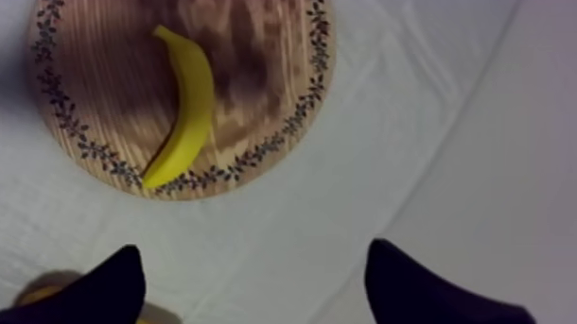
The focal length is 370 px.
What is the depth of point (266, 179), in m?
0.41
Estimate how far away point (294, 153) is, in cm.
41.7
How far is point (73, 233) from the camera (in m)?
0.34
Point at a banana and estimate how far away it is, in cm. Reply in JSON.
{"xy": [171, 163], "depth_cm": 32.3}
